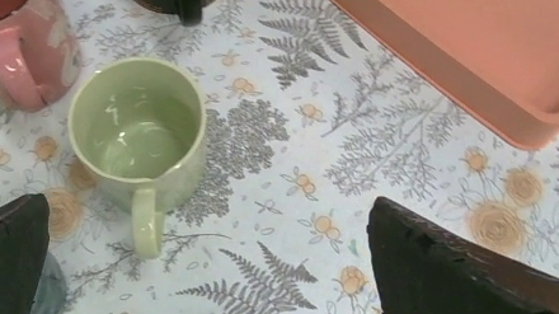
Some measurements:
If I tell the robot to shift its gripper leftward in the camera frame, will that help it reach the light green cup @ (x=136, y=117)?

yes

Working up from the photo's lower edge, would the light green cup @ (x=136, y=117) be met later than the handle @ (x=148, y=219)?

yes

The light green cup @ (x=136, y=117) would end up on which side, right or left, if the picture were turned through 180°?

right

